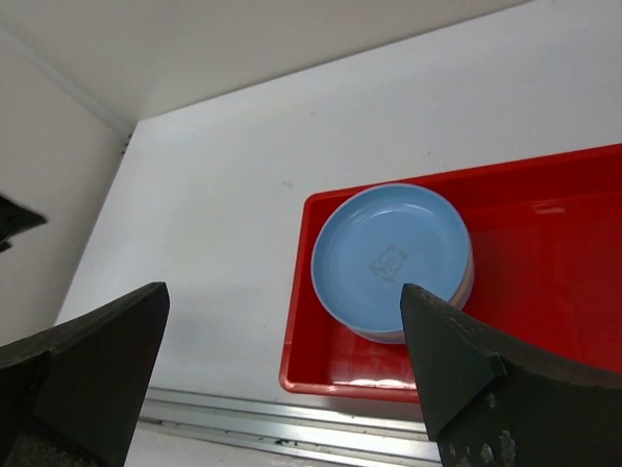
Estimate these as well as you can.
**Question:** The plates at 392,260, left or right of the fingertips, and how much?
**Answer:** 12.8cm right

**Question:** From the fingertips, how far forward (along the gripper axis) is the plates at 392,260?
**Answer:** 24.6cm

